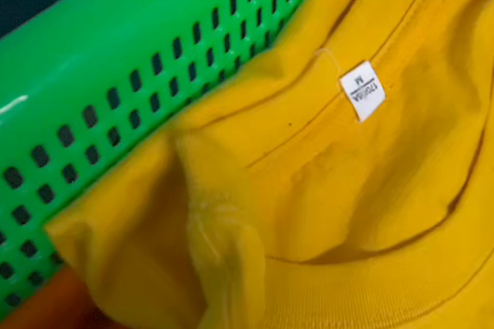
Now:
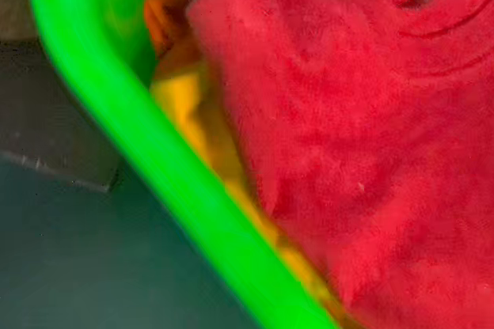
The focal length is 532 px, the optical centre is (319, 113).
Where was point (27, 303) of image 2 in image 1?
out of view
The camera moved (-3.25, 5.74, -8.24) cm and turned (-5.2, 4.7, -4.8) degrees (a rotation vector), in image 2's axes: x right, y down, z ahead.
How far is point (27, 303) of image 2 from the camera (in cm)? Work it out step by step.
Same point in image 1: out of view, so can't triangulate
Estimated depth ≈ 21.1 cm
